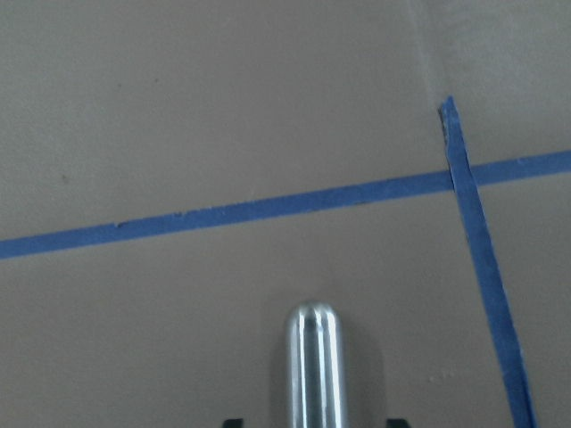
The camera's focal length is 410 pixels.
Q1. What depth would a depth sensor at the camera report for the point at (115, 251), in mm? A rough figure will do.
A1. Around 204 millimeters

Q2. Work out which of the point at (119, 129) and the point at (513, 252) is closer to the camera.
A2. The point at (513, 252)

Q3. Give me the depth of the point at (372, 328). (Unit: mm) A rough figure will do.
A3. Around 180 millimeters

Q4. Need to know if the point at (127, 106) is further from the camera than the point at (74, 362).
A4. Yes

Q5. What is the true 3D distance from the point at (94, 399) to the point at (513, 252), in mm? A rough figure will do.
A5. Around 198 millimeters

